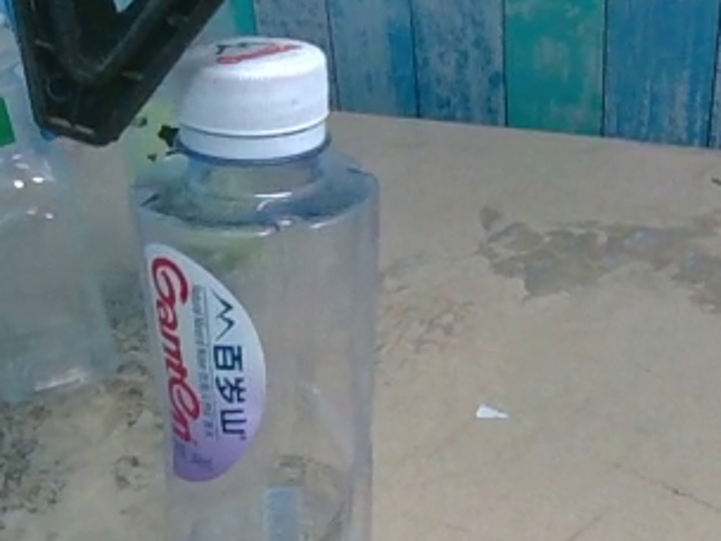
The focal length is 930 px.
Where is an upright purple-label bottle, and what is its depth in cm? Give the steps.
Location: (259, 428)
Opposite edges: (162, 377), (373, 377)
Span in the image = 373 - 162 = 211 px
Physical span ≈ 5.2 cm
Distance = focal length * physical span / span in the image = 930 * 5.2 / 211 = 22.9 cm
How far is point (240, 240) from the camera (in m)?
0.19
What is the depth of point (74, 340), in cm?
41.6
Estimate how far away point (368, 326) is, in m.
0.22
